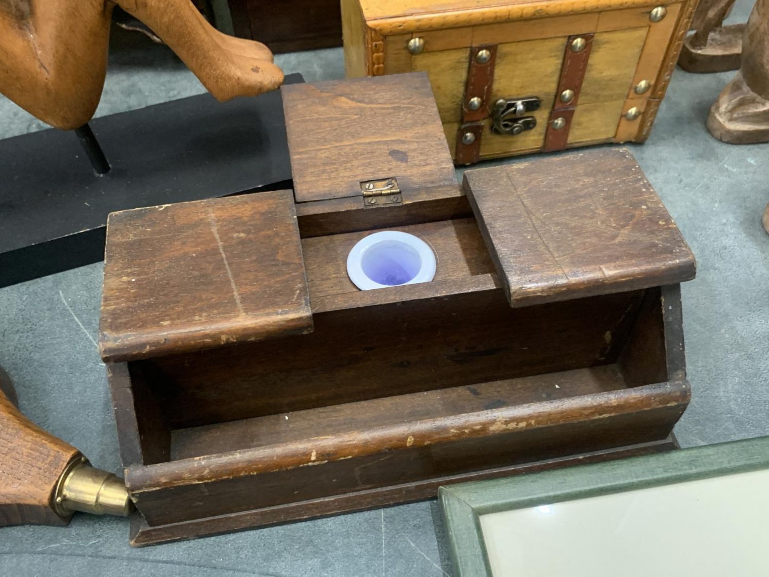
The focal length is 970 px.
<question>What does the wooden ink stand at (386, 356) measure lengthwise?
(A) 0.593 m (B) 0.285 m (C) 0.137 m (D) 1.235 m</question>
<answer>(B) 0.285 m</answer>
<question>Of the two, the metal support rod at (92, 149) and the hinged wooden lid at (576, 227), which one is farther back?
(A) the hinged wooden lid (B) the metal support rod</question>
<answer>(B) the metal support rod</answer>
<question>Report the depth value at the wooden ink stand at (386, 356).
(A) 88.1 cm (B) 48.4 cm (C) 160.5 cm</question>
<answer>(B) 48.4 cm</answer>
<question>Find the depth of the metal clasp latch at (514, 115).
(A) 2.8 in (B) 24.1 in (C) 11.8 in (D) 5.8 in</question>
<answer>(B) 24.1 in</answer>
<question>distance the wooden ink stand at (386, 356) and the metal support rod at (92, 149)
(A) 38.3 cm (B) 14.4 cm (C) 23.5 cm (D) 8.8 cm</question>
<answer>(C) 23.5 cm</answer>
